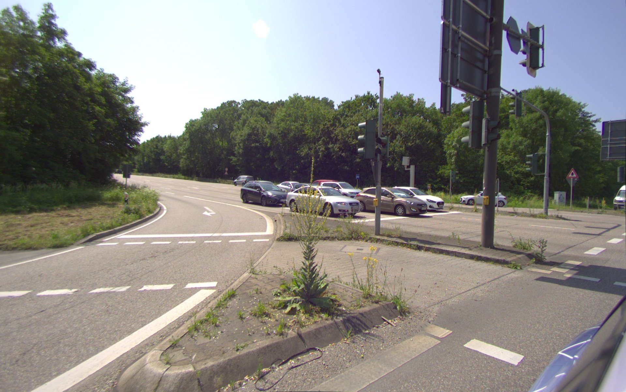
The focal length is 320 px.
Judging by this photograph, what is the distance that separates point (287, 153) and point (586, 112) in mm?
44019

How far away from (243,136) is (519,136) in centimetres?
4422

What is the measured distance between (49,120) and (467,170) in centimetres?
4009

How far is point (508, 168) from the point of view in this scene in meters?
39.7

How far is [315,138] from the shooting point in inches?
2092

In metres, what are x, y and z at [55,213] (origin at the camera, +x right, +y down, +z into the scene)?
(-10.57, 0.86, 13.53)

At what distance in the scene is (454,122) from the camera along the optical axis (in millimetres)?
55088

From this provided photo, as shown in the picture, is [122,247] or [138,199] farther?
[138,199]

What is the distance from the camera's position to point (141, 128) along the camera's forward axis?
27349 mm

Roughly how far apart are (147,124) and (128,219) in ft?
56.1

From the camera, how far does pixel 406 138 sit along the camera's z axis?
44191 millimetres

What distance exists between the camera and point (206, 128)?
2815 inches

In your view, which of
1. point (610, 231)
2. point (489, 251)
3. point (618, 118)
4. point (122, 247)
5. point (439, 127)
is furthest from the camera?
point (439, 127)

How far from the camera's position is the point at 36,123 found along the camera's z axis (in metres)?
18.7

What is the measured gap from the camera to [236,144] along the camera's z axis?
6339 cm

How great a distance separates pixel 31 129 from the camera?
19.7 m

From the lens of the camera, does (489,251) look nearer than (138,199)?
Yes

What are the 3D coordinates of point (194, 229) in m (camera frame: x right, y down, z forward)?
(-4.00, 1.26, 11.35)

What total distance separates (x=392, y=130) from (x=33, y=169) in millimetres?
41308

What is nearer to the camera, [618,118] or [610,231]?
[610,231]

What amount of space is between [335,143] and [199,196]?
23.9 meters

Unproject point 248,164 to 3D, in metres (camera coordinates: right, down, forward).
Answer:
(-12.56, -5.45, 67.18)

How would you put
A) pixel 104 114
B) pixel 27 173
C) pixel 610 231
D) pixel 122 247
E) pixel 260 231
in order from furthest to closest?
pixel 104 114
pixel 27 173
pixel 610 231
pixel 260 231
pixel 122 247
